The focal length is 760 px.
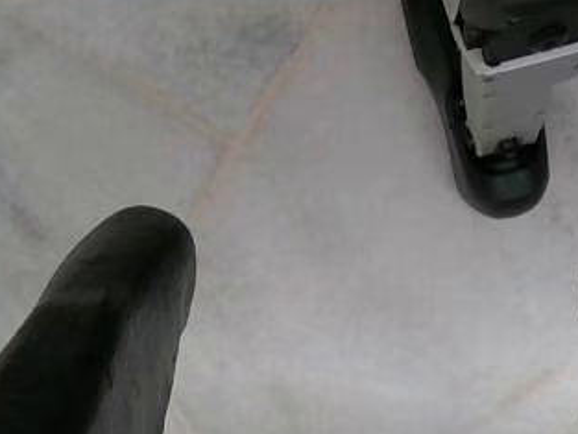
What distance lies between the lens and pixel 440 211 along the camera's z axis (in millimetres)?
518

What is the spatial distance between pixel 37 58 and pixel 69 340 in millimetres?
482

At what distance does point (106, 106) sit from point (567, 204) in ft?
1.060

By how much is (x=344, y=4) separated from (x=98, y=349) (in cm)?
44.5

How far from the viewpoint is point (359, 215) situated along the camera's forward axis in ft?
1.714

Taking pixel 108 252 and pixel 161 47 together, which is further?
pixel 161 47

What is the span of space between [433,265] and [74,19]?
0.294 m

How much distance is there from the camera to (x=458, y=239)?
52.2 centimetres

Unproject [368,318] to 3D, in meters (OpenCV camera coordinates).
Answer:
(0.058, 0.074, 0.541)

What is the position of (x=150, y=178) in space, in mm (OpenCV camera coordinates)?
(-95, -27, 526)

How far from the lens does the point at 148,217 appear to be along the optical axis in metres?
0.102

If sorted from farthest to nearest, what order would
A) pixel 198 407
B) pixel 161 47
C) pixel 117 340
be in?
pixel 198 407, pixel 161 47, pixel 117 340

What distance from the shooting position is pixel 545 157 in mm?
467

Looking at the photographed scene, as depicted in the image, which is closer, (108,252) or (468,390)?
(108,252)

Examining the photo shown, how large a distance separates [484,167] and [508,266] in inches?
3.82

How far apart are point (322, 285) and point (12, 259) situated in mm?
223

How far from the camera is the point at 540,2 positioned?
0.808 ft

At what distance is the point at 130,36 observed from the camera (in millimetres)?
503

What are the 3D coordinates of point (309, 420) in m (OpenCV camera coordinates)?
(0.016, 0.152, 0.561)

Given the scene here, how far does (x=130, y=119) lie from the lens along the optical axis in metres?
0.517

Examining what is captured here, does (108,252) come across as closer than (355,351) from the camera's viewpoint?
Yes

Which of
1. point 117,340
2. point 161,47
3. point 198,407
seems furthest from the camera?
point 198,407

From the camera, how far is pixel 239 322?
54.9 centimetres
